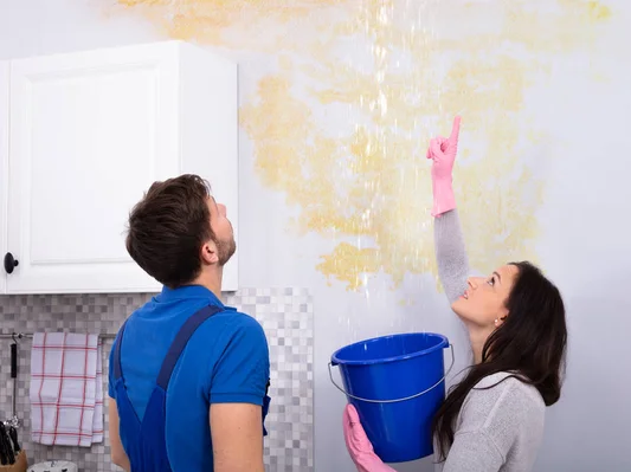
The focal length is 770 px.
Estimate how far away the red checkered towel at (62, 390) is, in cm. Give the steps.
Edge pixels: (64, 332), (64, 445)
Actual span ≈ 37.8 cm
Apparent span = 445 - 332 = 113 px
Depth = focal length * actual span / apparent span = 770 * 37.8 / 113 = 257.6 cm
